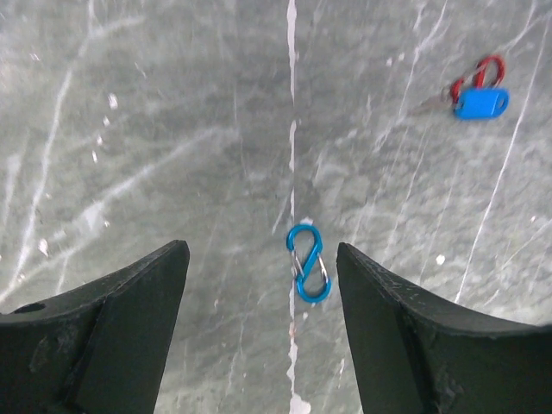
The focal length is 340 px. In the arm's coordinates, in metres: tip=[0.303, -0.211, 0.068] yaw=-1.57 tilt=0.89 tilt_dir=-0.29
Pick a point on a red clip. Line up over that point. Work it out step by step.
Red clip: pixel (495, 59)
Spot straight below the gripper: (247, 238)
Gap right in the picture: about 0.185 m
Gap up in the picture: about 0.126 m
Picture right, in the arm's axes = (cos(yaw), sin(yaw)) = (cos(-1.57), sin(-1.57)) = (0.001, -1.000)
Picture up, in the arm's axes = (-sin(yaw), cos(yaw)) = (1.000, 0.001)
Move = gap right * picture right + gap up * picture up = 0.185 * (0.001, -1.000) + 0.126 * (1.000, 0.001) = (0.126, -0.185) m
New position = tip + move = (0.303, -0.211) + (0.126, -0.185) = (0.429, -0.396) m
Length of the move = sqrt(0.126^2 + (-0.185)^2) = 0.224 m
Lined up to begin with (within 0.02 m)? 0.224 >= 0.02, so no
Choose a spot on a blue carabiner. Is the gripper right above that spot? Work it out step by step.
Blue carabiner: pixel (304, 269)
Spot straight below the gripper: (247, 238)
Gap right in the picture: about 0.036 m
Gap up in the picture: about -0.021 m
Picture right, in the arm's axes = (cos(yaw), sin(yaw)) = (cos(-1.57), sin(-1.57)) = (0.001, -1.000)
Picture up, in the arm's axes = (-sin(yaw), cos(yaw)) = (1.000, 0.001)
Move = gap right * picture right + gap up * picture up = 0.036 * (0.001, -1.000) + (-0.021) * (1.000, 0.001) = (-0.021, -0.036) m
New position = tip + move = (0.303, -0.211) + (-0.021, -0.036) = (0.282, -0.247) m
Length of the move = sqrt((-0.021)^2 + (-0.036)^2) = 0.042 m
Lined up (within 0.02 m)? 0.042 >= 0.02, so no
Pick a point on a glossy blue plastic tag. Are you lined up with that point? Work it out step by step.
Glossy blue plastic tag: pixel (486, 103)
Spot straight below the gripper: (247, 238)
Gap right in the picture: about 0.172 m
Gap up in the picture: about 0.092 m
Picture right, in the arm's axes = (cos(yaw), sin(yaw)) = (cos(-1.57), sin(-1.57)) = (0.001, -1.000)
Picture up, in the arm's axes = (-sin(yaw), cos(yaw)) = (1.000, 0.001)
Move = gap right * picture right + gap up * picture up = 0.172 * (0.001, -1.000) + 0.092 * (1.000, 0.001) = (0.092, -0.172) m
New position = tip + move = (0.303, -0.211) + (0.092, -0.172) = (0.395, -0.383) m
Length of the move = sqrt(0.092^2 + (-0.172)^2) = 0.195 m
Lined up (within 0.02 m)? 0.195 >= 0.02, so no
